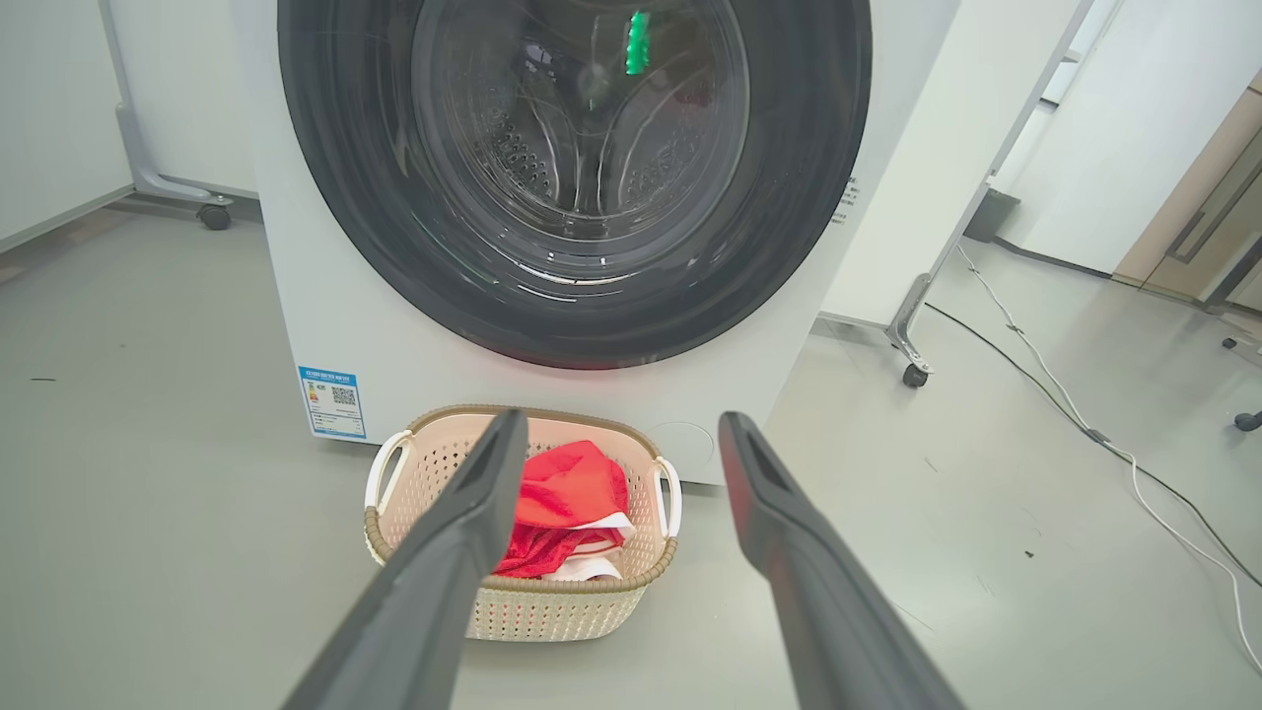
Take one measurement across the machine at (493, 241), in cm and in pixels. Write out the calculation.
Actual size ≈ 59.8 cm
Edges: (268, 241), (848, 241)
Size in the image = 848 - 268 = 580 px
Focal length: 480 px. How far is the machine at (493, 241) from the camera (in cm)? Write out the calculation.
Distance = focal length * actual size / size in the image = 480 * 59.8 / 580 = 49.5 cm
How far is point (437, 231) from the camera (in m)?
0.464
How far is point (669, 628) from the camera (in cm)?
51.7
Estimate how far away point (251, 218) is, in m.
1.044
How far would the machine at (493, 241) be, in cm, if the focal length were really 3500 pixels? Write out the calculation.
Distance = focal length * actual size / size in the image = 3500 * 59.8 / 580 = 360.9 cm
